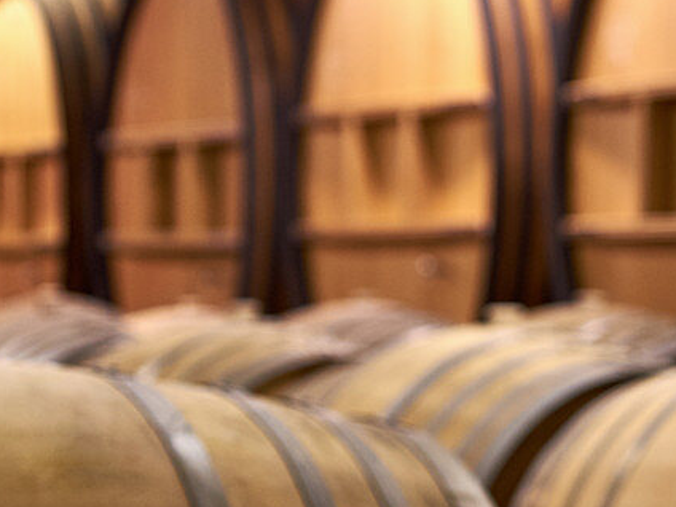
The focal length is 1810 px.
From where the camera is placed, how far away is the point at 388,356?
143 inches

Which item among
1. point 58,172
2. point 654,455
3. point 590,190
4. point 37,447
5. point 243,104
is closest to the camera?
point 37,447

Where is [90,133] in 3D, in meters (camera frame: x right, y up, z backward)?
(-1.05, 0.51, -7.87)

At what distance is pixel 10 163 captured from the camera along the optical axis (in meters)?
8.59

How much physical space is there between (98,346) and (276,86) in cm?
192

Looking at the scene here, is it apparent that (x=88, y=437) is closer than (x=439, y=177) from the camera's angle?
Yes

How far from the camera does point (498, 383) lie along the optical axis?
3303 millimetres

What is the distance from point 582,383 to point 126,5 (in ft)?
14.8

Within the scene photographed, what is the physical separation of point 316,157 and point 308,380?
2.47m

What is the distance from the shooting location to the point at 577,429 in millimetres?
2890

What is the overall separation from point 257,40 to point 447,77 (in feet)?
3.56

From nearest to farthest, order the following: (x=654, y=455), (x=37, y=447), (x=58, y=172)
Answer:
(x=37, y=447)
(x=654, y=455)
(x=58, y=172)

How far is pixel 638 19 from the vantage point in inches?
194

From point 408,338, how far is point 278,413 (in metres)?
1.89

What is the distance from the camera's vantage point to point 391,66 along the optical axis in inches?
233

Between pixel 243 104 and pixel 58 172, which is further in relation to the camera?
pixel 58 172

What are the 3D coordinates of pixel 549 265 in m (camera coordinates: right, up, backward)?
(0.63, -0.03, -5.35)

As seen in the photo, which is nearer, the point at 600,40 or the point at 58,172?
the point at 600,40

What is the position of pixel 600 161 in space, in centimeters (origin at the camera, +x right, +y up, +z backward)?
(73, 26, -499)

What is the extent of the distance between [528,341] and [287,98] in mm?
3064

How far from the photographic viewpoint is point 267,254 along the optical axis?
6.49 m

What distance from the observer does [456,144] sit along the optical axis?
5.71 m

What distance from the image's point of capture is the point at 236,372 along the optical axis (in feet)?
12.7
